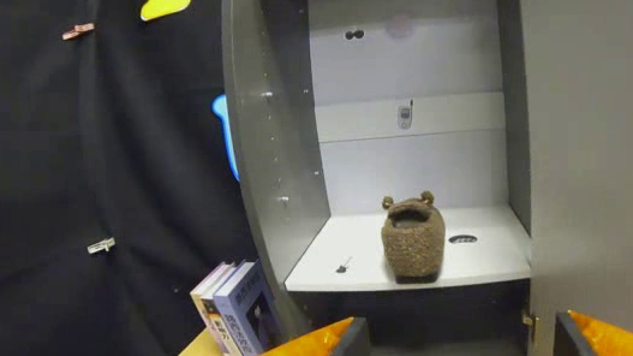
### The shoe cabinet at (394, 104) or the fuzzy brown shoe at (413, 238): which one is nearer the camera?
In the comparison between the shoe cabinet at (394, 104) and the fuzzy brown shoe at (413, 238), the closer to the camera is the fuzzy brown shoe.

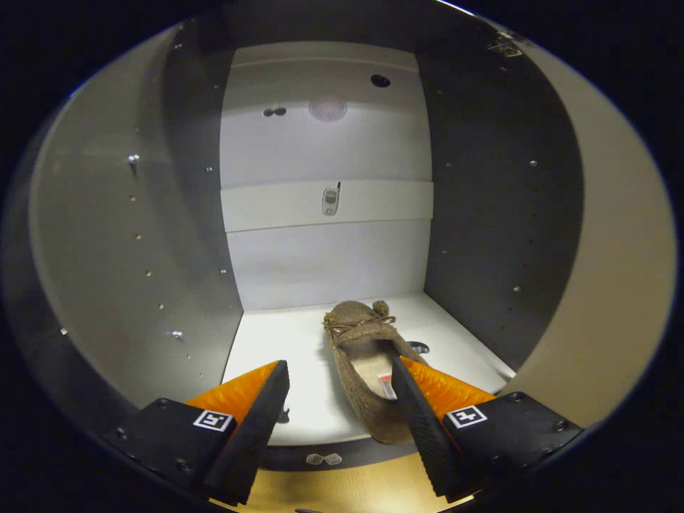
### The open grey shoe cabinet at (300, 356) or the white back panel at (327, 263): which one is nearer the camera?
In the comparison between the open grey shoe cabinet at (300, 356) and the white back panel at (327, 263), the closer to the camera is the open grey shoe cabinet.

